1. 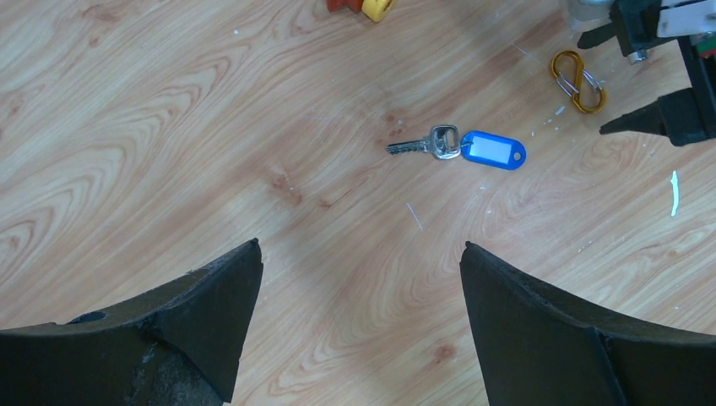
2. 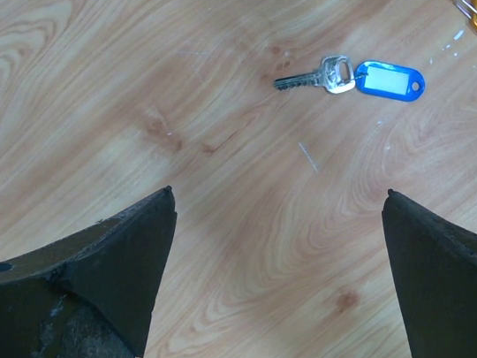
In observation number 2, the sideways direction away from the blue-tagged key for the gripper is left.
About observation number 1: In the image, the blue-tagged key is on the right.
